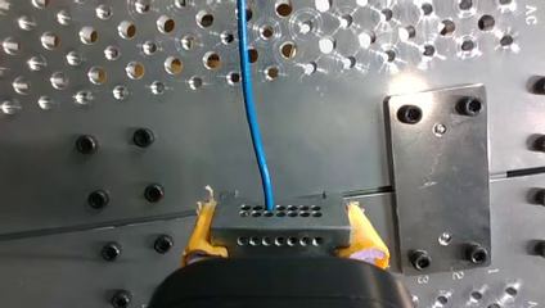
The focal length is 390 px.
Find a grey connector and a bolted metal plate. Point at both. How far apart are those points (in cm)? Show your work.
Grey connector: pixel (280, 223), depth ≈ 11.1 cm
Bolted metal plate: pixel (436, 179), depth ≈ 20.8 cm
Difference across the image ≈ 8.5 cm
Depth difference = 20.8 − 11.1 = 9.7 cm
Straight-line distance = √(difference across the image² + depth difference²) = √(8.5² + 9.7²) = 12.9 cm
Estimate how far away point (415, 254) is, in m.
0.216
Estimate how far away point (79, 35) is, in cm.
19.8
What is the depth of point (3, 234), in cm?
21.8
